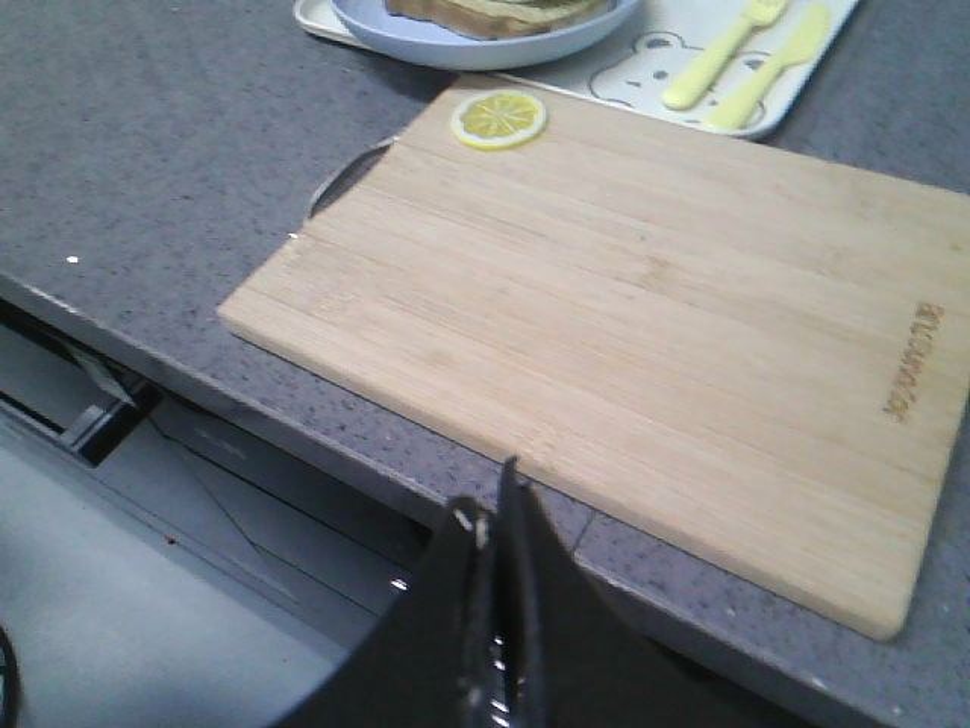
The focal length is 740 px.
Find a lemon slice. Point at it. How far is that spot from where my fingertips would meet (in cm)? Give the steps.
Where the fingertips would meet: at (499, 551), depth: about 11.7 cm
Lemon slice: at (506, 117), depth: about 45.4 cm
Forward = object depth - fingertip depth = 45.4 - 11.7 = 33.7 cm
Right of the fingertips: about 1.3 cm
Down from the fingertips: about -17.1 cm
Straight-line distance = sqrt(forward^2 + right^2 + down^2) = sqrt(33.7^2 + 1.3^2 + (-17.1)^2) = 37.8 cm
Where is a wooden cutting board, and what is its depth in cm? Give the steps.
Pixel: (708, 332)
Edge pixels: (378, 166), (955, 433)
Size in pixels = sqrt((955 - 378)^2 + (433 - 166)^2) = 636 px
Real size: about 31.8 cm
Depth = focal length * real size / size in pixels = 740 * 31.8 / 636 = 37.0 cm
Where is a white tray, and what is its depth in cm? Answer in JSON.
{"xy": [628, 69], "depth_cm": 50.4}
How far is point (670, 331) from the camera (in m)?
0.346
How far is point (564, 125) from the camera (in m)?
0.450
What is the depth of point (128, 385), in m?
0.553
